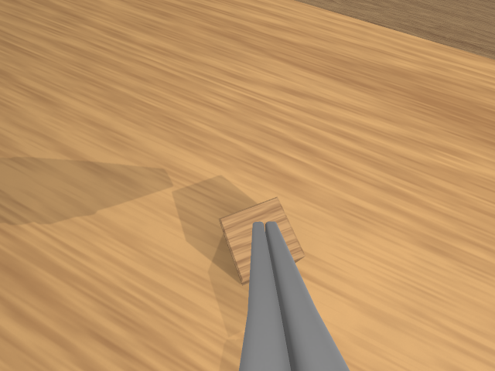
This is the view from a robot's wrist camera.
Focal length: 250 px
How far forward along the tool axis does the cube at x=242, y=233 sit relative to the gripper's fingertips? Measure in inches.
1.0

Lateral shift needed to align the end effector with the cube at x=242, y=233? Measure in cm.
left: 1.2

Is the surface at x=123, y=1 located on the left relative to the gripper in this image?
Yep

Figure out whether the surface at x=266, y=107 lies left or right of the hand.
right

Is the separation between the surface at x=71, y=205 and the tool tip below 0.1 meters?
Nope

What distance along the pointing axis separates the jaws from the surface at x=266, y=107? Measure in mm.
158

